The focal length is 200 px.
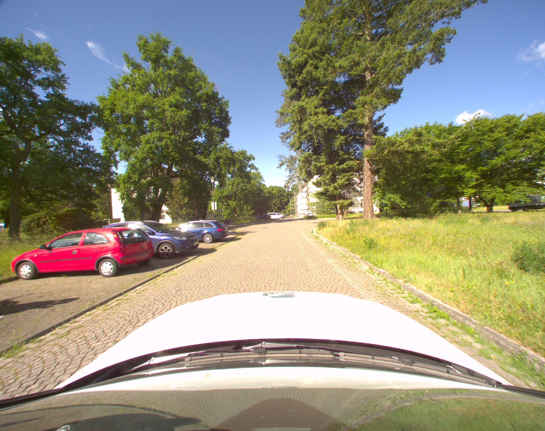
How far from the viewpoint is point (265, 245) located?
10.3m

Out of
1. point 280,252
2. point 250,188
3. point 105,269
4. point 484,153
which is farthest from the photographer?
point 250,188

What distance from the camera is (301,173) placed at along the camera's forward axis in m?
22.5

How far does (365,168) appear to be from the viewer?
1934 cm

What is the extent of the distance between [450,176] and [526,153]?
5567mm

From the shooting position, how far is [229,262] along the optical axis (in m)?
7.00

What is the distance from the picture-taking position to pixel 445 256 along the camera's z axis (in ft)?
15.9

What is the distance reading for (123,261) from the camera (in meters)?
6.02

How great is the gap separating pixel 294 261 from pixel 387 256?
273 centimetres

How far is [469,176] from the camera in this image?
2106 cm

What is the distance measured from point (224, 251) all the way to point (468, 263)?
8596 millimetres

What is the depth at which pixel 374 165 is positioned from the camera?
1772 centimetres

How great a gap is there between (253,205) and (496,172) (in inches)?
2445

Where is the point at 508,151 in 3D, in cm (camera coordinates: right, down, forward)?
(2172, -576, 1908)

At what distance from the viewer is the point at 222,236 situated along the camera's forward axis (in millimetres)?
13146

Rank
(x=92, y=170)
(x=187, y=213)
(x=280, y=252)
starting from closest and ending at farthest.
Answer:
1. (x=280, y=252)
2. (x=92, y=170)
3. (x=187, y=213)

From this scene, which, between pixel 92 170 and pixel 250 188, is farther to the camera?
pixel 250 188

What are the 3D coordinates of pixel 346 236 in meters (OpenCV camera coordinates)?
(3.54, 1.10, 10.25)

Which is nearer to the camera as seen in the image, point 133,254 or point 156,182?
point 133,254

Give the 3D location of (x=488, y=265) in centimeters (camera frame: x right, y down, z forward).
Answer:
(384, 92, 370)

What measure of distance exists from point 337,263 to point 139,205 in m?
26.9

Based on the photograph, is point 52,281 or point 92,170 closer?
point 52,281

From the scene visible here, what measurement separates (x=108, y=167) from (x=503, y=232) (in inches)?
1074
